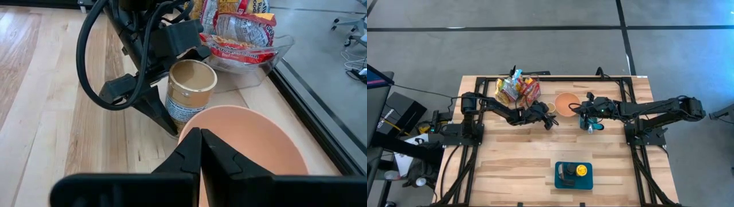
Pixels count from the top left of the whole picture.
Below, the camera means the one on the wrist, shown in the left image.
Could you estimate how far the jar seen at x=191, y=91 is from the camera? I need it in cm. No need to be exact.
About 21 centimeters
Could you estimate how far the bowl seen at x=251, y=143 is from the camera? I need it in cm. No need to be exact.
About 26 centimeters
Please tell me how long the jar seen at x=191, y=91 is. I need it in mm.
About 86 millimeters
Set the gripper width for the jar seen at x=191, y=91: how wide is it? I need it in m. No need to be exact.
About 0.05 meters
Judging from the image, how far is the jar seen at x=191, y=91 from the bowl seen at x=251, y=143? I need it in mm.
About 124 millimeters
